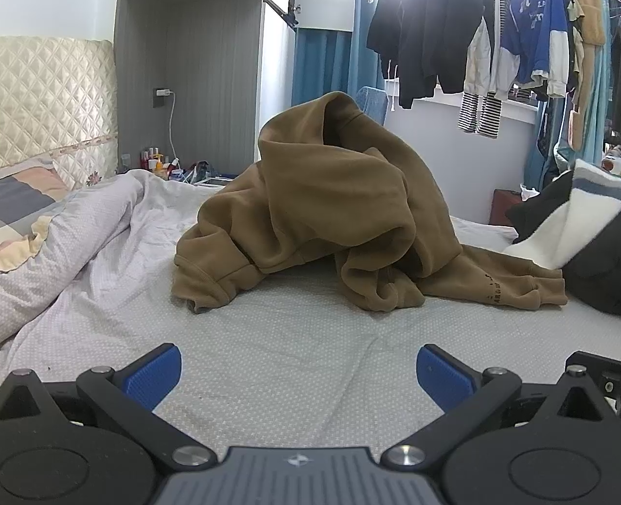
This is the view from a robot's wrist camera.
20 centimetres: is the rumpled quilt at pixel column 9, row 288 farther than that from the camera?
yes
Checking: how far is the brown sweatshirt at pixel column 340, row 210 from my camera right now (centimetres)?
51.5
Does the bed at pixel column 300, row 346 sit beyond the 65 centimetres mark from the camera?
no
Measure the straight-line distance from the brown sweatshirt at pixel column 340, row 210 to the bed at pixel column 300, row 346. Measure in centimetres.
19.6
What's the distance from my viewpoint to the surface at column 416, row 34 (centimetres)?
129.6
